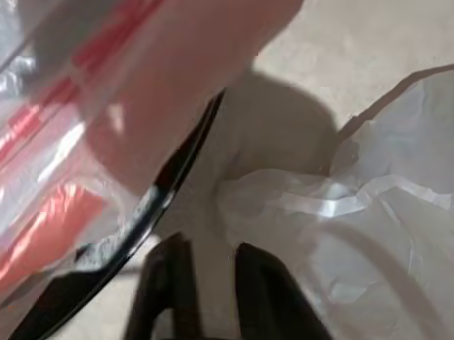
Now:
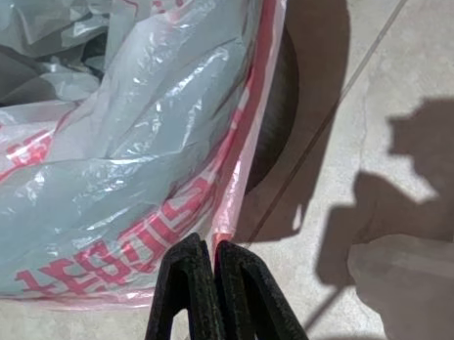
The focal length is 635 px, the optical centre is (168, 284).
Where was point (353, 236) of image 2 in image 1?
[221, 172]
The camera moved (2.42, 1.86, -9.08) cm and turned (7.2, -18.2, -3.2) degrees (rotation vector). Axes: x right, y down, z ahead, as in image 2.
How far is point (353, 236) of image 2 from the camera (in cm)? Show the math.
Same point in image 1: (221, 172)
Lens distortion: small
Corrected for the turn = (221, 172) rotated by (-7.2, 18.2, 3.2) degrees = (439, 257)
Disparity in x = 439 - 353 = 86 px
Pixels from centre = 439 - 168 = 271 px
Depth = (focal length * move right - pixels from centre * move ahead) / disparity = (635 * 2.42 - 271 * (-9.08)) / 86 = (1536.7 - (-2460.68)) / 86 = 3997.38 / 86 = 46.5 cm
